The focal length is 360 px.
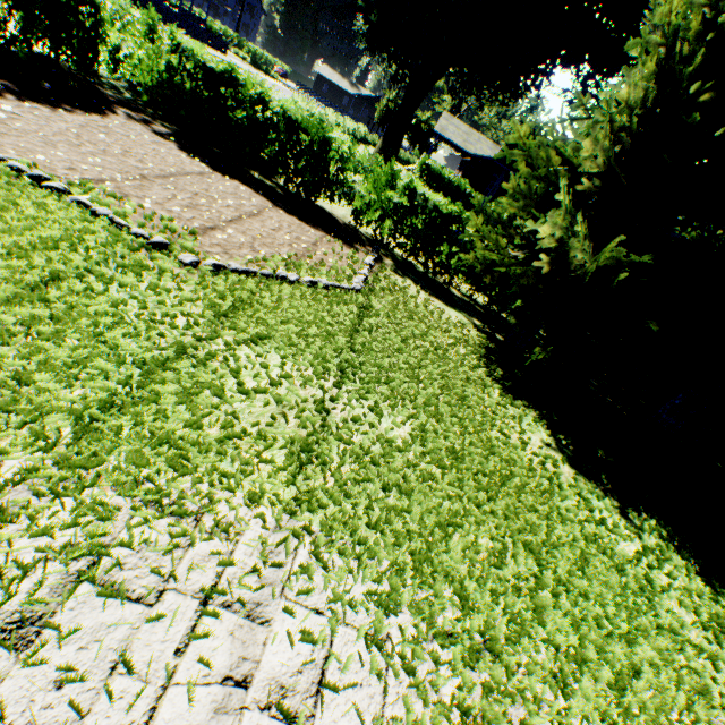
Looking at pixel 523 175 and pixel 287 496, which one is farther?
pixel 523 175

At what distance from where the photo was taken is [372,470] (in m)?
3.33

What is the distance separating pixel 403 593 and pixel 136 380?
2555mm

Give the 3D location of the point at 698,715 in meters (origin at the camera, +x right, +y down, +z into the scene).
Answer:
(2.78, 2.92, 3.00)

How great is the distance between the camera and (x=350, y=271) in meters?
7.12

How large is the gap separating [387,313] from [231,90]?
7.55m

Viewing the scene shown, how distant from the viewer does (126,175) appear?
563 centimetres

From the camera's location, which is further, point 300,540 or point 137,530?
point 300,540

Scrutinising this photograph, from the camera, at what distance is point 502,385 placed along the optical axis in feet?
21.1

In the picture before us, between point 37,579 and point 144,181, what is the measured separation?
19.4 ft

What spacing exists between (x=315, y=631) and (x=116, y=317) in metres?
2.96

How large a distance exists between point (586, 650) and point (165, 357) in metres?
4.32

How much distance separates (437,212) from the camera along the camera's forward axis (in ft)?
30.5

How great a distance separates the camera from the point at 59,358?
2713 millimetres

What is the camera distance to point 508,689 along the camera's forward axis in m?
2.38

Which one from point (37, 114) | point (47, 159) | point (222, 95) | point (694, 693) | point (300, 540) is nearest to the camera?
point (300, 540)

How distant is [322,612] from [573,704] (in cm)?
194

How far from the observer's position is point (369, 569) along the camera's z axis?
2631 mm

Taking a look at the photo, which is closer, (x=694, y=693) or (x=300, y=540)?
(x=300, y=540)

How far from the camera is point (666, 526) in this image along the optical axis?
17.2 ft

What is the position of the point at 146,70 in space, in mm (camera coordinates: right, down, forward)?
(-5404, -7305, 9078)

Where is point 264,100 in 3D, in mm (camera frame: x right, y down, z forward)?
(-2192, -5867, 8109)

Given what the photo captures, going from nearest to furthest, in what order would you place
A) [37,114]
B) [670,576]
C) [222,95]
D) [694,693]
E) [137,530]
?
[137,530] → [694,693] → [670,576] → [37,114] → [222,95]
